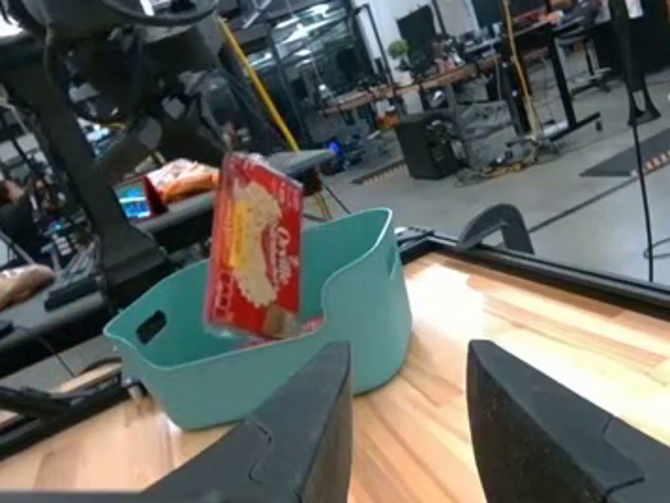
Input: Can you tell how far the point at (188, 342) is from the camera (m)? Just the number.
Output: 0.641
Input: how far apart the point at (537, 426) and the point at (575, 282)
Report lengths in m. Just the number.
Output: 0.528
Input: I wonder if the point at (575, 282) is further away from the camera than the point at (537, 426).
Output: Yes.
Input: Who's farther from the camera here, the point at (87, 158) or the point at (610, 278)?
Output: point at (87, 158)
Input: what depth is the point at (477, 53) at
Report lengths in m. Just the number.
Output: 4.128
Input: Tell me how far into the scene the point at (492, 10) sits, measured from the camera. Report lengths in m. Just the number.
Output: 3.975
